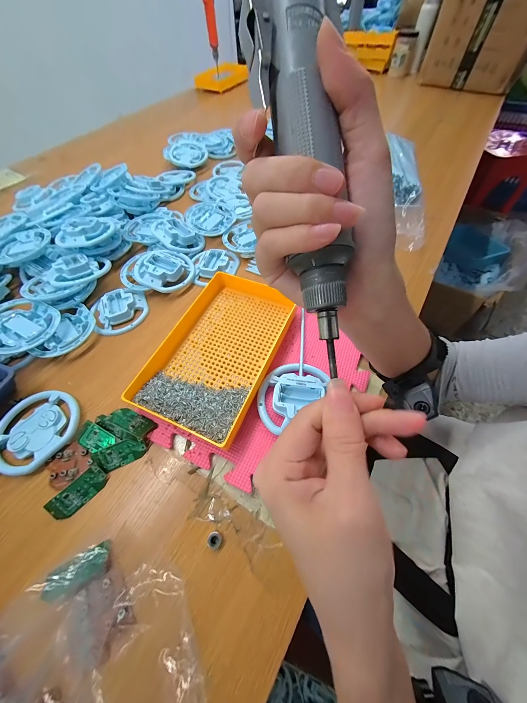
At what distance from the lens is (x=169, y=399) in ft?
1.02

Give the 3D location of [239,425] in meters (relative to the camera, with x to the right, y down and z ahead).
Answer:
(-0.029, 0.089, 0.295)

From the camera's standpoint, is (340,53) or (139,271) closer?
(340,53)

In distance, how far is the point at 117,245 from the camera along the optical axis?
0.48 metres

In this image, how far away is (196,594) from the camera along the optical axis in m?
0.24

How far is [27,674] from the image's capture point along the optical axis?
205mm

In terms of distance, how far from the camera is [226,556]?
249 millimetres

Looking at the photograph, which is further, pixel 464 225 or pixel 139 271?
pixel 464 225

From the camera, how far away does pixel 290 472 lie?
121 mm

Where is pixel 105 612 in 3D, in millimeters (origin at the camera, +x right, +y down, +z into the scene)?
(-145, 239, 224)

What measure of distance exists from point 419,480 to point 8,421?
0.52 meters

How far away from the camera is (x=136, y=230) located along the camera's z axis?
1.724ft

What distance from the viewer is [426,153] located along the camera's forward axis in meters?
1.11

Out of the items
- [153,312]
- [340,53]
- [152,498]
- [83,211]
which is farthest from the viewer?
[83,211]

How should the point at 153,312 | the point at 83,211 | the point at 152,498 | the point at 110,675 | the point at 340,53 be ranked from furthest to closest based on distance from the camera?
the point at 83,211
the point at 153,312
the point at 152,498
the point at 110,675
the point at 340,53

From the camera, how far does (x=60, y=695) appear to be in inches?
7.87

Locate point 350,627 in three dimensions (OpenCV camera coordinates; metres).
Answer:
(0.038, 0.119, 0.106)

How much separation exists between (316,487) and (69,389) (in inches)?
15.30

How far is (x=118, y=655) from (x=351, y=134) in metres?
0.40

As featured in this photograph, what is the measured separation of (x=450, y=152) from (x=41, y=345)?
1625 millimetres

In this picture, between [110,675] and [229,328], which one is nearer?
[110,675]

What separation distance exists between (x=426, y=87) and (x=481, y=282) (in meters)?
0.87

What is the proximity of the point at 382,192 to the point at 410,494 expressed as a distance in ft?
1.00
